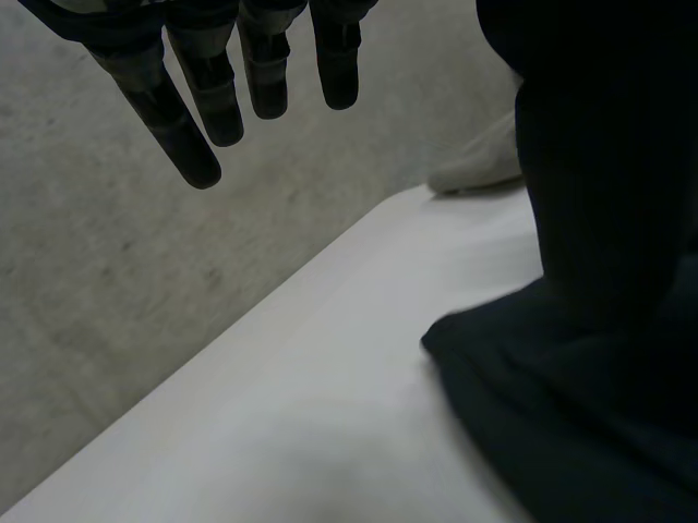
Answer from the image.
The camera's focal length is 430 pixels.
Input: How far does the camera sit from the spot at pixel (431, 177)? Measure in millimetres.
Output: 686
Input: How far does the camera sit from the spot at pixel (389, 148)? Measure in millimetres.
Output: 935
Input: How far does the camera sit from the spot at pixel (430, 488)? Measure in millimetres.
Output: 208
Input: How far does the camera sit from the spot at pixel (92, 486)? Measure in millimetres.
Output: 384
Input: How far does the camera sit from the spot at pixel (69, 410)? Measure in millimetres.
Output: 475
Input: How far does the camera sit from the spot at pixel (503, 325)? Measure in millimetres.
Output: 274
